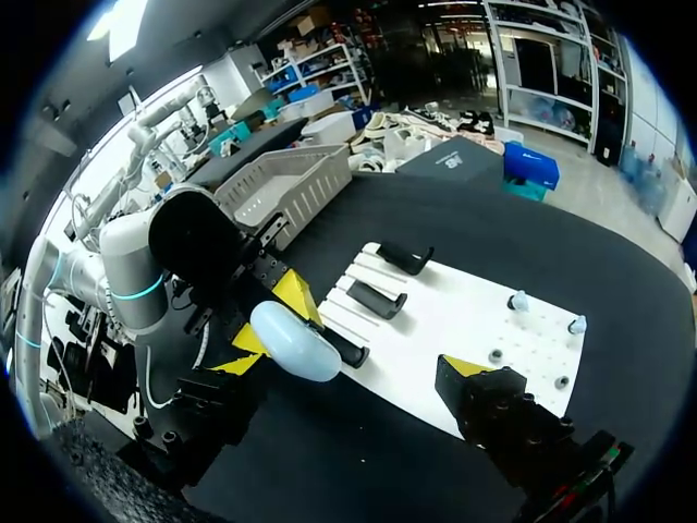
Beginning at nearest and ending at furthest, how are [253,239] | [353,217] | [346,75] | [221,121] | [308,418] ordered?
1. [253,239]
2. [308,418]
3. [353,217]
4. [221,121]
5. [346,75]

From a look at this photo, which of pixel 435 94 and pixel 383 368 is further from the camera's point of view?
pixel 435 94

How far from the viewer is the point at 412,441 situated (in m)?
0.16

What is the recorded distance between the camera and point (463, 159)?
0.59 meters

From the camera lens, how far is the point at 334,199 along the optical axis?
1.391ft

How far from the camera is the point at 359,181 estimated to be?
1.441ft

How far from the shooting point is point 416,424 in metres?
0.17

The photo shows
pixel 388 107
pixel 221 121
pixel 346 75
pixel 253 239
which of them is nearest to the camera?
pixel 253 239

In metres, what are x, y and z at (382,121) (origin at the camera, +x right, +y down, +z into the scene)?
(0.136, -0.705, 0.890)

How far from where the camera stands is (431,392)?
0.18 metres

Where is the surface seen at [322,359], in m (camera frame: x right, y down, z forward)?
(-0.015, 0.042, 0.108)

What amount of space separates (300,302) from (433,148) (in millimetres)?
743

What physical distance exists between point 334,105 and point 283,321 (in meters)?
2.89

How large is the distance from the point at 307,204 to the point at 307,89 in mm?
2573

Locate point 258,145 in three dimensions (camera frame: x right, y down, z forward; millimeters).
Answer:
(-542, -736, 1090)

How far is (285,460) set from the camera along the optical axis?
17.8cm

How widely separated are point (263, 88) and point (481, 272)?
479.9 cm

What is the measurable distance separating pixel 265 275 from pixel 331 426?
0.531ft

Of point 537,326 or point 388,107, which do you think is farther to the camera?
point 388,107

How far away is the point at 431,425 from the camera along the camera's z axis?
0.17 m

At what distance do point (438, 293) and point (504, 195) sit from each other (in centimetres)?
21.9

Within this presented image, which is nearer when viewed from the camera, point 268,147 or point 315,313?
point 315,313

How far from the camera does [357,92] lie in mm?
2688
